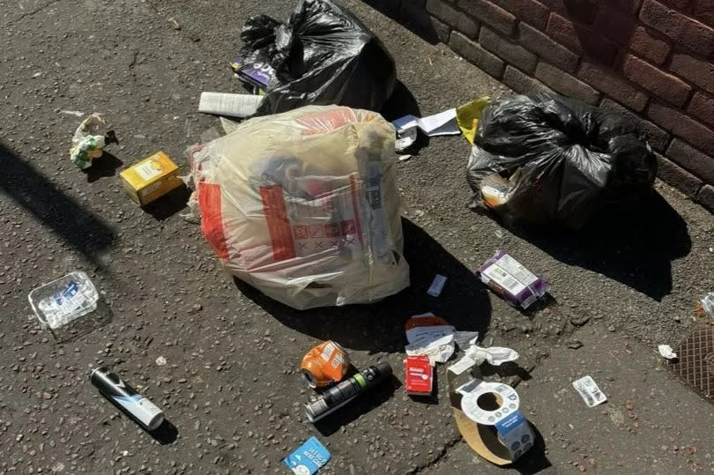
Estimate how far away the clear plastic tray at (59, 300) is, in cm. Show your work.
Edge pixels: (34, 314), (95, 285)
Real span: about 28.0 cm
Span in the image = sqrt((95 - 34)^2 + (314 - 285)^2) = 68 px
Focal length: about 660 px
Distance = focal length * real span / span in the image = 660 * 28.0 / 68 = 271.8 cm
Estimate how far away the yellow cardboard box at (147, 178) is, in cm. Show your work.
Edge pixels: (126, 192), (177, 165)
Real span: about 27.2 cm
Span in the image = sqrt((177 - 126)^2 + (192 - 165)^2) = 58 px
Distance = focal length * real span / span in the image = 660 * 27.2 / 58 = 309.5 cm
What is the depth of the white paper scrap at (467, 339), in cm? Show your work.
Edge pixels: (454, 336), (478, 336)
Real span: about 10.2 cm
Span in the image = 478 - 454 = 24 px
Distance = focal length * real span / span in the image = 660 * 10.2 / 24 = 280.5 cm
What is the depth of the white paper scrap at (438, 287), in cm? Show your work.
Edge pixels: (443, 275), (431, 296)
Real span: about 10.4 cm
Span in the image = sqrt((443 - 431)^2 + (296 - 275)^2) = 24 px
Distance = focal length * real span / span in the image = 660 * 10.4 / 24 = 286.0 cm
